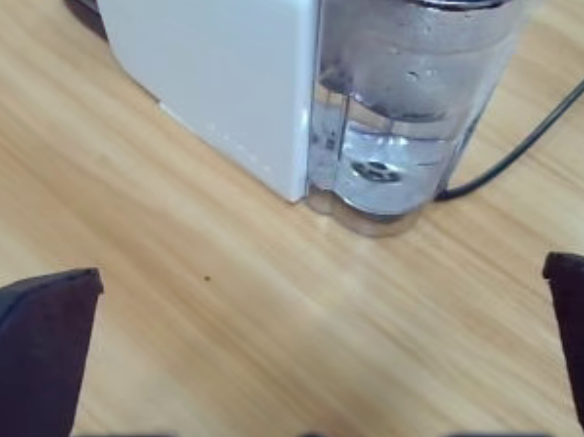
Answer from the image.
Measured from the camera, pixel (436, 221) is 37.3 cm away.
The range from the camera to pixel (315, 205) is 37.0 cm.
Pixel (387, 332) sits 32.7 cm from the camera.
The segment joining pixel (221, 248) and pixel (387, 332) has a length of 11.2 cm.
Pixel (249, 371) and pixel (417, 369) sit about 9.4 cm from each other.
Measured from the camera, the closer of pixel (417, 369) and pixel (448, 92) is pixel (448, 92).
